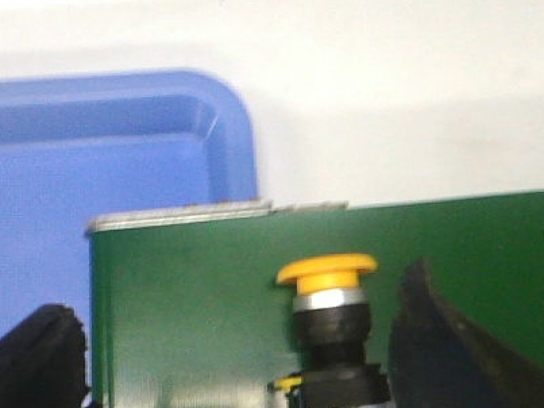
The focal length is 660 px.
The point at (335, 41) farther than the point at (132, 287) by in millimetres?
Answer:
119 millimeters
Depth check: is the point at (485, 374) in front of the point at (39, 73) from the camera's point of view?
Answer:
yes
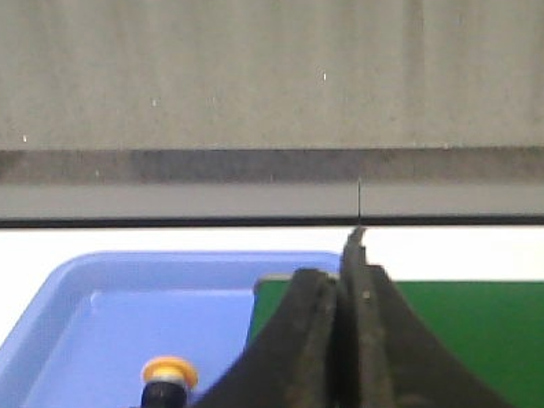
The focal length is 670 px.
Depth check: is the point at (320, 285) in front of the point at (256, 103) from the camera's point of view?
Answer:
yes
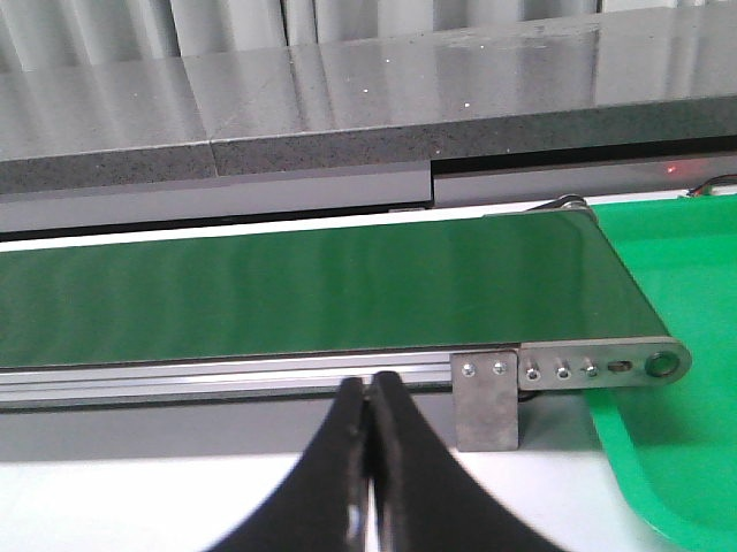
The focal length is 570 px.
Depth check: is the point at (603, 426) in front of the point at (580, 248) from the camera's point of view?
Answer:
yes
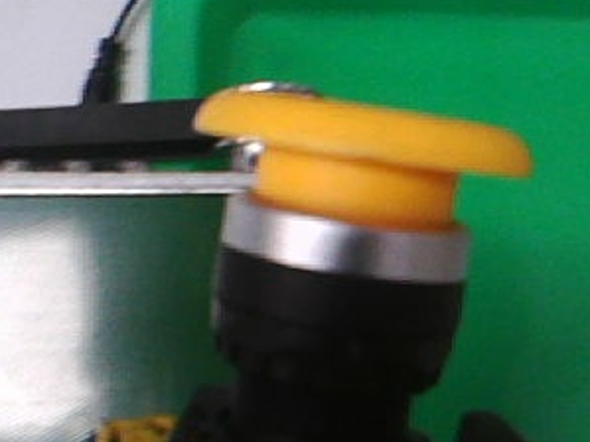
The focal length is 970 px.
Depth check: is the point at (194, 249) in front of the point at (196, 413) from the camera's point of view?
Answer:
no
